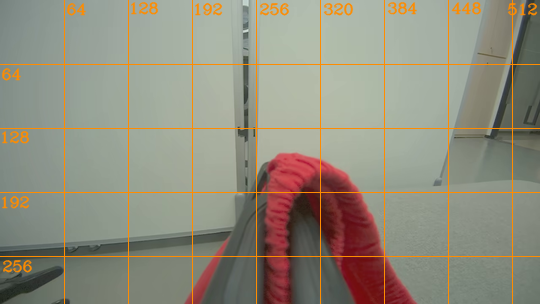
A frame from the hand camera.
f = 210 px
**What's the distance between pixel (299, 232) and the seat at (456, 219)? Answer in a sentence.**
The straight-line distance between pixel (299, 232) and the seat at (456, 219) is 0.57 m.

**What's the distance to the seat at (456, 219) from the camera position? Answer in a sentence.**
The seat at (456, 219) is at a depth of 0.45 m.

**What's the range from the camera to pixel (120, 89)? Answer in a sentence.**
Pixel (120, 89) lies at roughly 0.64 m from the camera.

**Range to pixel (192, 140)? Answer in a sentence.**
Along the camera's viewing axis, pixel (192, 140) is 0.73 m out.

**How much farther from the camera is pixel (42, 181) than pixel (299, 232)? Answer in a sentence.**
The offset in depth of pixel (42, 181) relative to pixel (299, 232) is 0.59 m.

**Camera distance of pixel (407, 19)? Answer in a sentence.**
Relative to the camera, pixel (407, 19) sits at a depth of 0.75 m.

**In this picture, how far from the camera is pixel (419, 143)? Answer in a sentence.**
From where the picture was taken, pixel (419, 143) is about 0.92 m away.

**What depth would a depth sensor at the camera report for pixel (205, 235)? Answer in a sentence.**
From where the picture was taken, pixel (205, 235) is about 0.91 m away.

